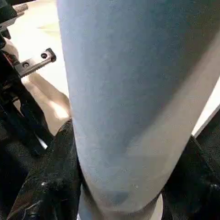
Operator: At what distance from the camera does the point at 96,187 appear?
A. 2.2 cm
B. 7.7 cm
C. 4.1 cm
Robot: B.
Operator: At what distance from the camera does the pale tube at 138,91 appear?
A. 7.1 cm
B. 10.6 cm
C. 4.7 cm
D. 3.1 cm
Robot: C.
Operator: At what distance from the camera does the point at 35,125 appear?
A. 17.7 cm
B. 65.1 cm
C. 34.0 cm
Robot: A.
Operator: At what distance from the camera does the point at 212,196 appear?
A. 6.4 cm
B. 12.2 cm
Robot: A.
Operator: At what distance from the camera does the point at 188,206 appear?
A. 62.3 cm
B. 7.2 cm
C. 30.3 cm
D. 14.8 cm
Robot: B.
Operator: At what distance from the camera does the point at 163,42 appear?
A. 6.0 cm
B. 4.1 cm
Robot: B.
